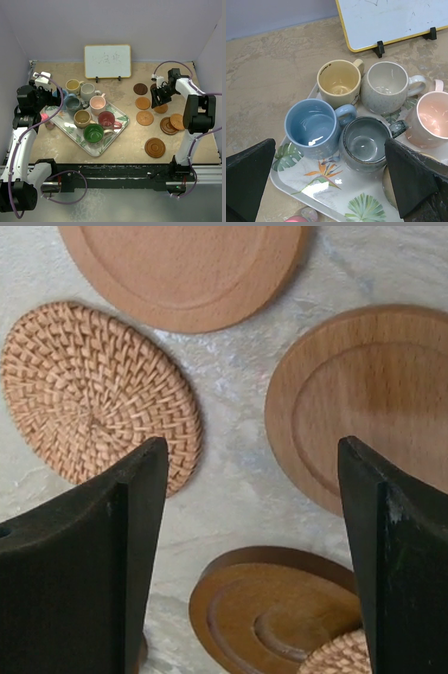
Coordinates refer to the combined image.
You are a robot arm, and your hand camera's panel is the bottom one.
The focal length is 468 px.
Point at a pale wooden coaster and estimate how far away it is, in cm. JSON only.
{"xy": [401, 407], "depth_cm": 15.7}
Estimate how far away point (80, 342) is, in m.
0.186
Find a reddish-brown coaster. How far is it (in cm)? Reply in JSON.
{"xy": [266, 615], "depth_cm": 23.2}
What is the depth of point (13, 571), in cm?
5.5
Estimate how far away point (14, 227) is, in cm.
17.7
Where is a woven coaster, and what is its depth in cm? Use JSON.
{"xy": [100, 395], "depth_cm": 19.7}
